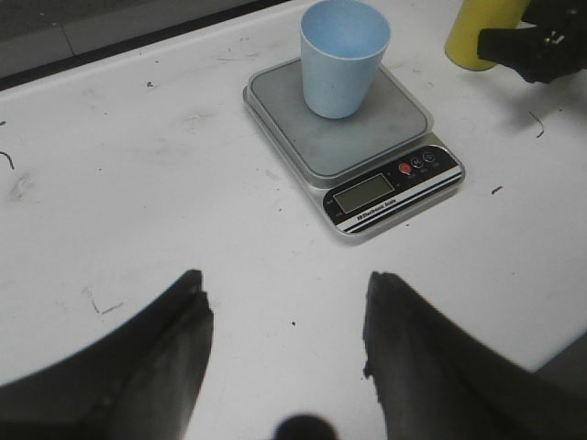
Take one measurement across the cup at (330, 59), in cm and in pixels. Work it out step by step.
True span ≈ 6.7 cm
Edges: (301, 59), (381, 59)
Span in the image = 381 - 301 = 80 px
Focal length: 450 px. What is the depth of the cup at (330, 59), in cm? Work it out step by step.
Distance = focal length * true span / span in the image = 450 * 6.7 / 80 = 37.7 cm
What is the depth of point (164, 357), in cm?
8.5
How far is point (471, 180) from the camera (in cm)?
44.5
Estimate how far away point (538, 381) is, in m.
0.072
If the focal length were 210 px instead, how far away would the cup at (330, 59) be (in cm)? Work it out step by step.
Distance = focal length * true span / span in the image = 210 * 6.7 / 80 = 17.6 cm
